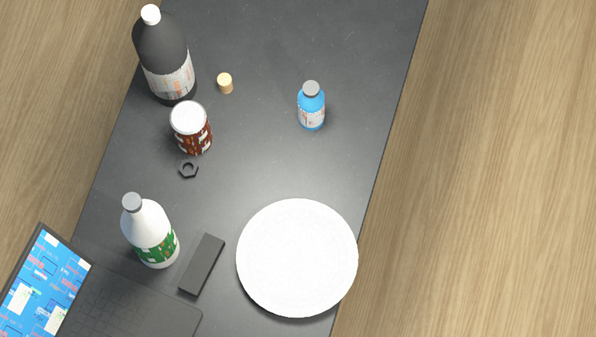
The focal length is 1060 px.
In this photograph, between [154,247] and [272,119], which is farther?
[272,119]

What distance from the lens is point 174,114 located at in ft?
6.20

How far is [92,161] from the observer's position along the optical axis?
276.6 centimetres

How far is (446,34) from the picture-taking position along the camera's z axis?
2.86 m

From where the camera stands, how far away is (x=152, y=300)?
6.215ft

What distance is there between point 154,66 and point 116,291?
410mm

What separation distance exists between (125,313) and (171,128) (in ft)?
1.19

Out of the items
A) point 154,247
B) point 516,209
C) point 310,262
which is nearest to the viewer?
point 154,247

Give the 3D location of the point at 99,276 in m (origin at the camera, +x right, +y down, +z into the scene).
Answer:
(-0.358, 0.194, 1.910)

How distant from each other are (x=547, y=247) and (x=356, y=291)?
496 millimetres

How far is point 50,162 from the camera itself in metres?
2.77

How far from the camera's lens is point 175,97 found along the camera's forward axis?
6.498 feet

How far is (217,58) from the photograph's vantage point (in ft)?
6.74

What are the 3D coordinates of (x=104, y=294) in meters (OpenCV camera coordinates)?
(-0.347, 0.226, 1.898)

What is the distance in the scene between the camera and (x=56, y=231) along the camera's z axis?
2708 mm

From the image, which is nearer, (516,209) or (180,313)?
(180,313)

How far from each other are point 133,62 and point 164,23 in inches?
43.44

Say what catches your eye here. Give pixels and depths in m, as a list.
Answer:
- cylinder (225, 83): 1.993 m
- nut (185, 163): 1.976 m
